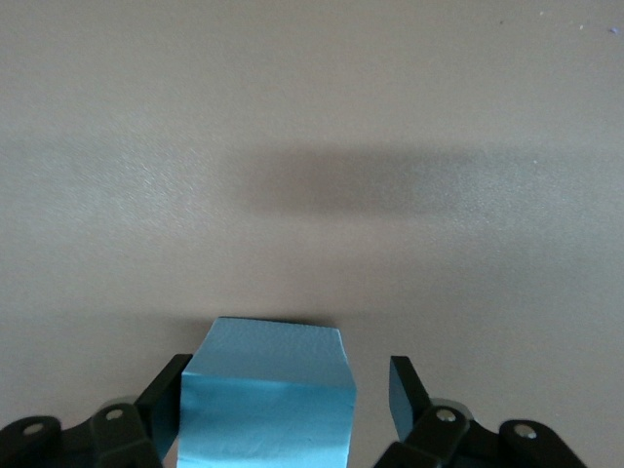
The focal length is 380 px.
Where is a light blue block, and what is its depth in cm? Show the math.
Location: (269, 385)
Edge pixels: (182, 391), (354, 401)
Size in the image = sqrt((354 - 182)**2 + (401 - 391)**2) = 172 px
Actual size ~ 5.8 cm
Depth = focal length * actual size / size in the image = 380 * 5.8 / 172 = 12.8 cm
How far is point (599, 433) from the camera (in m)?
0.207
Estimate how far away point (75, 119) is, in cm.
16.7
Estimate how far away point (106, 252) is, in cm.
17.5
